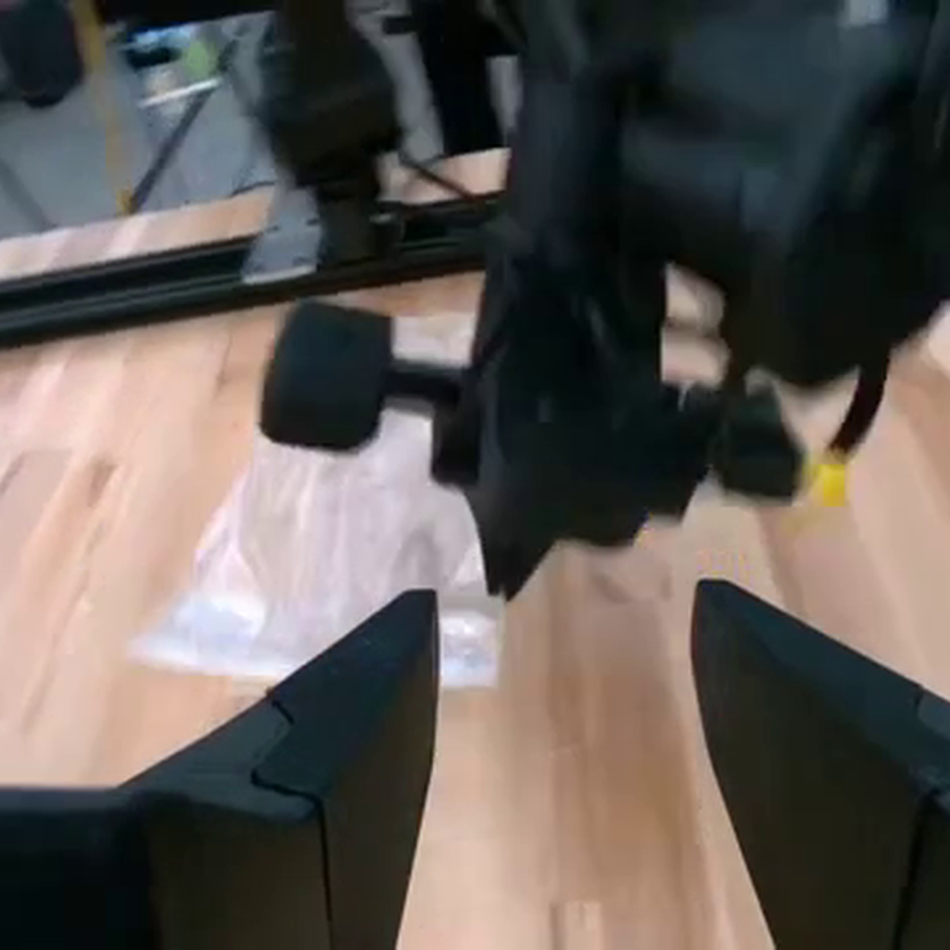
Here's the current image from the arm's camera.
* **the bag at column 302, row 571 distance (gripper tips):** 13.5in
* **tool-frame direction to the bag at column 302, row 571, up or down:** down
